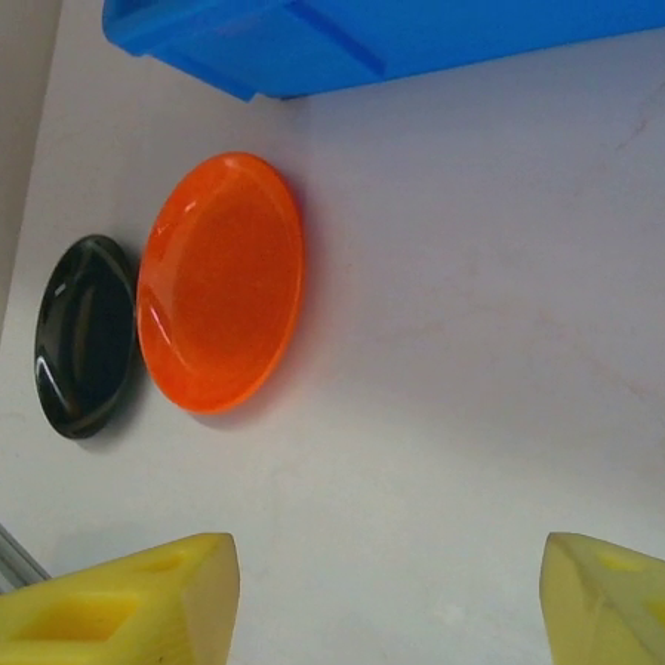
Query: To hide the black plate seen at 83,359, which half of the photo should you cover, the right or left?
Result: Left.
Query: If the arm reached for the image centre instead of the orange plate seen at 222,262, which way would it be off from the orange plate seen at 222,262, right or left?
Result: Right.
